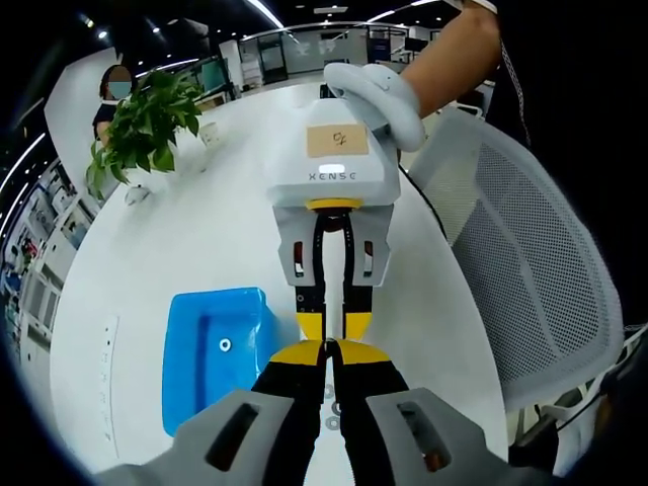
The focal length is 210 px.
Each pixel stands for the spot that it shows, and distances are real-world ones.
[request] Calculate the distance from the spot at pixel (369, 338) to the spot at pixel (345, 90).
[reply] The spot at pixel (369, 338) and the spot at pixel (345, 90) sit about 21.7 centimetres from each other.
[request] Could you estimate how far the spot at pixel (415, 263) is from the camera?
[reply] In camera coordinates, the spot at pixel (415, 263) has a depth of 26.0 centimetres.
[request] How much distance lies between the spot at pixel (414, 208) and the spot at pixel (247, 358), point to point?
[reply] The estimated distance from the spot at pixel (247, 358) to the spot at pixel (414, 208) is 31.7 centimetres.
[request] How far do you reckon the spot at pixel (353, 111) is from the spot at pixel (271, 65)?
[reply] The distance from the spot at pixel (353, 111) to the spot at pixel (271, 65) is 670.1 centimetres.
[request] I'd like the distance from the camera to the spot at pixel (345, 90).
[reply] Along the camera's viewing axis, the spot at pixel (345, 90) is 8.4 centimetres out.
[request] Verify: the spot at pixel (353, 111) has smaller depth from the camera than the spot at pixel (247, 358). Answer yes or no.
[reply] Yes.
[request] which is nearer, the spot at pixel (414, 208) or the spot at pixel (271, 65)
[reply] The nearer to the camera, of the spot at pixel (414, 208) and the spot at pixel (271, 65), is the spot at pixel (414, 208).
